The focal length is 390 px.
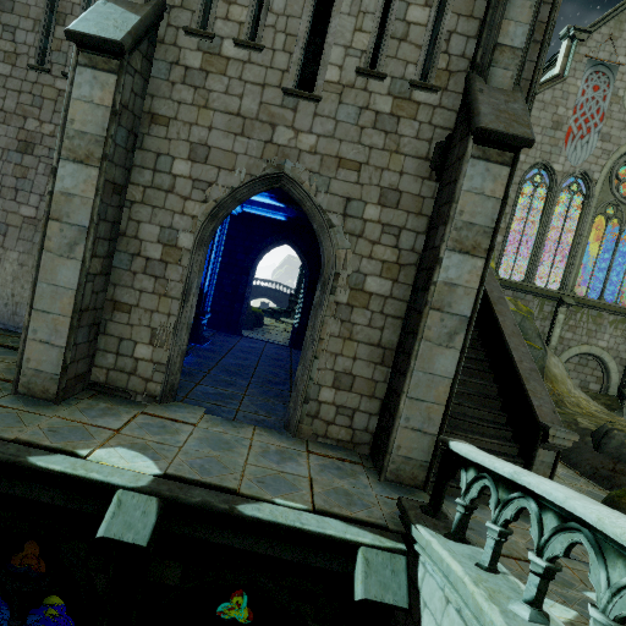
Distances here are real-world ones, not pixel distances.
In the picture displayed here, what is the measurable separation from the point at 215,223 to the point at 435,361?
16.0ft

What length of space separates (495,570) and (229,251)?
53.8ft

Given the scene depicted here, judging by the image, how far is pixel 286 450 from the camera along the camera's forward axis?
718 cm

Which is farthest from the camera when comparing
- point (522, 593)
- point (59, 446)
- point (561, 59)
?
point (561, 59)

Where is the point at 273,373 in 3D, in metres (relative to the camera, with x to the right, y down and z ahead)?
(-1.35, 2.00, 12.79)

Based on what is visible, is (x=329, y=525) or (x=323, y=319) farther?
(x=323, y=319)

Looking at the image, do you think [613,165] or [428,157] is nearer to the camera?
[428,157]

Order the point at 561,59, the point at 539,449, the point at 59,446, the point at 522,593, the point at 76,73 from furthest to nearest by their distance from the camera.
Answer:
the point at 561,59 → the point at 539,449 → the point at 76,73 → the point at 59,446 → the point at 522,593

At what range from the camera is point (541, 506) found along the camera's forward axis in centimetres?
369

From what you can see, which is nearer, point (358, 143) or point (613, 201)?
point (358, 143)

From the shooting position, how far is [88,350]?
7.24 metres

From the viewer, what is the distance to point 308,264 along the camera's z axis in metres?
18.6

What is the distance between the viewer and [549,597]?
4686 millimetres

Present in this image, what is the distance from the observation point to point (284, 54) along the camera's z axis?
7368 mm

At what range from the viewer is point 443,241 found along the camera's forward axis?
264 inches

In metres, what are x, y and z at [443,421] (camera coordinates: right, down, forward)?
(2.21, 1.87, 6.92)

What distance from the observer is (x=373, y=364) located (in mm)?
7878

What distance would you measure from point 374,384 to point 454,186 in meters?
3.91

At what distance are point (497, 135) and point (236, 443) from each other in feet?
21.9

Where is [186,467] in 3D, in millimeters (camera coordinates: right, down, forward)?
(-1862, 2264, 5570)

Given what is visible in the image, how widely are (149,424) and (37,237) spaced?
6946 mm

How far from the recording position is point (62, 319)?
21.1ft

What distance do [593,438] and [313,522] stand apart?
9304mm
